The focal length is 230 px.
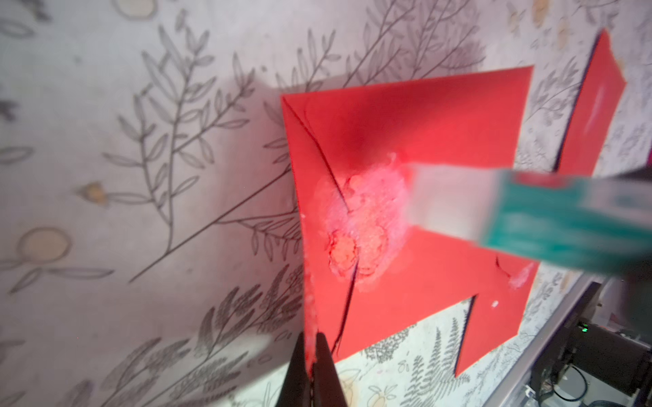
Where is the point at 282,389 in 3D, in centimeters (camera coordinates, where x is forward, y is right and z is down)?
(6.5, -1.0, 4.8)

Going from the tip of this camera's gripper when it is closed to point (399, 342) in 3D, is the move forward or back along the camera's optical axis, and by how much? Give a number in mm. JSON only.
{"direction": "forward", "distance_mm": 33}

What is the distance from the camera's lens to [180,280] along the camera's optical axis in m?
0.066

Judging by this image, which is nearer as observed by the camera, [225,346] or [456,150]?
[225,346]

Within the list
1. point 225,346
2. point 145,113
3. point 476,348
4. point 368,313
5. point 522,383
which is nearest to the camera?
point 145,113

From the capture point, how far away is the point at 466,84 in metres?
0.104

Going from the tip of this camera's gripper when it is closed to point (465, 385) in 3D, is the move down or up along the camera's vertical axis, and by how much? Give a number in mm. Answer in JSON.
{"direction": "down", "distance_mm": 88}

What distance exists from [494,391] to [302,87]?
334 millimetres

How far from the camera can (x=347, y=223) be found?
89 millimetres

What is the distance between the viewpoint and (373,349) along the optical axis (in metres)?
0.118

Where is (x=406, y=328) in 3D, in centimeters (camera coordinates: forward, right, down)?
(12.9, 5.0, 6.2)

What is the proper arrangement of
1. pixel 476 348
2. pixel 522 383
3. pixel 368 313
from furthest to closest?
pixel 522 383 > pixel 476 348 > pixel 368 313

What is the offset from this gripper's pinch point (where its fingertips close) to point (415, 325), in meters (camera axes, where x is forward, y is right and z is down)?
(0.038, 0.057, 0.012)

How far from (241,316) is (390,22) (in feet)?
0.355

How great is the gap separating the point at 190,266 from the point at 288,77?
59 millimetres

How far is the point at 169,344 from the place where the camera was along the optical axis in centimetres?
6.8

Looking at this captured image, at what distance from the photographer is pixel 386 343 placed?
123mm

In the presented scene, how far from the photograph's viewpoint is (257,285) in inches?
3.06

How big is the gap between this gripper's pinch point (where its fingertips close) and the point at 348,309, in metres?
0.017

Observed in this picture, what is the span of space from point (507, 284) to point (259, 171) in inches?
8.46

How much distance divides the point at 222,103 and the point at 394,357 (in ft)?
0.472

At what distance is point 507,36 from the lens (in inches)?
4.50

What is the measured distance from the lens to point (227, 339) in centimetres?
7.7

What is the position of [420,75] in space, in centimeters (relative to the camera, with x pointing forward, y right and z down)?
(9.2, 4.1, -5.1)

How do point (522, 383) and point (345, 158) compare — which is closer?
point (345, 158)
